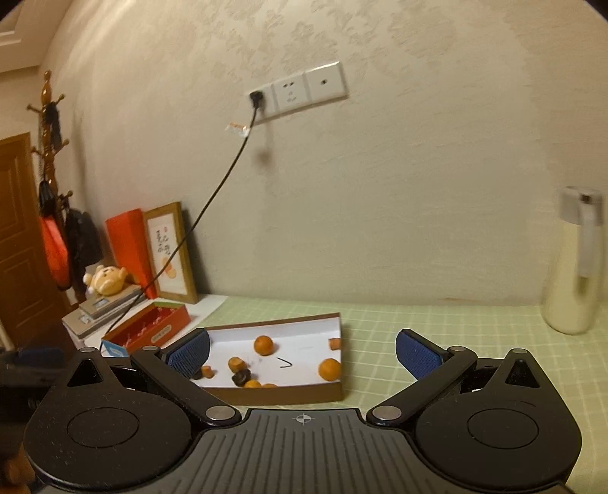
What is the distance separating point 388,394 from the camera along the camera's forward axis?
0.41 m

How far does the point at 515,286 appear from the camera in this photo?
513 millimetres

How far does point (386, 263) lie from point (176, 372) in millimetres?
620

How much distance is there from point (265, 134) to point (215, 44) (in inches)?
13.48

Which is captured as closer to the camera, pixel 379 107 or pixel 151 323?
pixel 379 107

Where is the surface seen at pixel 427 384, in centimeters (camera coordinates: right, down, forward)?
(3.4, 3.4, 6.9)

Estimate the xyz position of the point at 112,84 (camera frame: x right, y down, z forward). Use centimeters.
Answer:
(-85.4, -79.2, 86.4)

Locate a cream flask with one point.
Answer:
(574, 266)

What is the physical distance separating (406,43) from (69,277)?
164.6cm

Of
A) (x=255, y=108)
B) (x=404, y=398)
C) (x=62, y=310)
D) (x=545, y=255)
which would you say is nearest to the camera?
(x=404, y=398)

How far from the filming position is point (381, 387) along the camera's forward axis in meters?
0.43

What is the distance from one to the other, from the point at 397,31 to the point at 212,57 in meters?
0.51

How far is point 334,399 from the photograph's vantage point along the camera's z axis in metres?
0.42

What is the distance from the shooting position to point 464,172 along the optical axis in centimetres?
49.2

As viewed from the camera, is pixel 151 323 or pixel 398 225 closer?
pixel 398 225

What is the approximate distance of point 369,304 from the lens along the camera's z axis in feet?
2.23

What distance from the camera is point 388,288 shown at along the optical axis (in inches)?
26.42

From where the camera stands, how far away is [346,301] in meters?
0.74
